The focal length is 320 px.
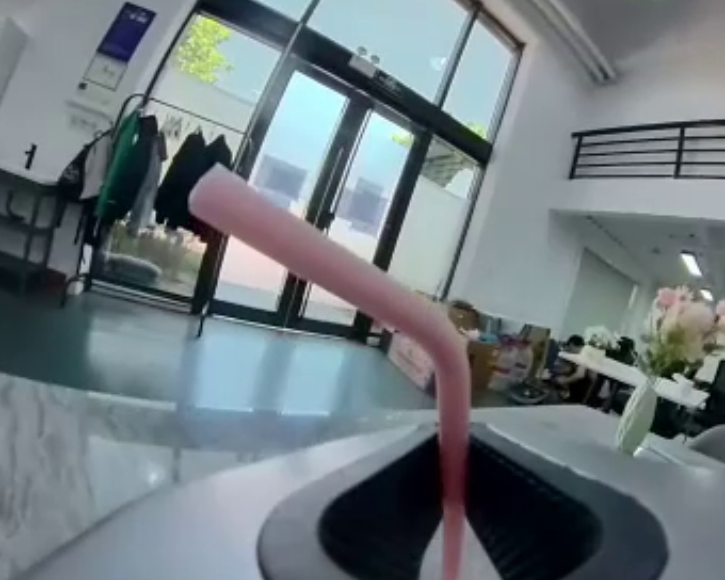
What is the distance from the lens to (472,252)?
11.747ft

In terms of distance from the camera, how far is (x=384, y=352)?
3376 mm

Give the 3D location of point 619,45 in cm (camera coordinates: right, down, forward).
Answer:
(375.2, -390.6, 312.0)

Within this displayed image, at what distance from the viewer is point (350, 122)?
2.982m

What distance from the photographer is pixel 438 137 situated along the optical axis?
10.983ft

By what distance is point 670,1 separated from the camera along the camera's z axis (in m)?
2.105

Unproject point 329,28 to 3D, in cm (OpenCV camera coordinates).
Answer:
(-46.4, -249.8, 264.5)

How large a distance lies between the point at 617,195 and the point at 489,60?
8.081ft

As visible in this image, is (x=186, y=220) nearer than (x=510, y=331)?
Yes

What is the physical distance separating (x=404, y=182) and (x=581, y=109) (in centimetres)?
324.0

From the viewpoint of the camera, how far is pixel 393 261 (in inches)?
137.34

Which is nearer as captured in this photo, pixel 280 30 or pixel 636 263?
pixel 280 30

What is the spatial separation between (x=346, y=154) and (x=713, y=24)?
5.280 metres

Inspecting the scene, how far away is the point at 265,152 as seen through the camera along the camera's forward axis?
9.114ft

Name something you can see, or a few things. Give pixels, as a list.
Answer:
- pink bendy straw (450,448)

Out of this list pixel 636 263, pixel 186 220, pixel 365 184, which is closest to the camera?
pixel 186 220

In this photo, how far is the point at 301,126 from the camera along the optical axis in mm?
2830

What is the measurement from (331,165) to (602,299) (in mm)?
5517
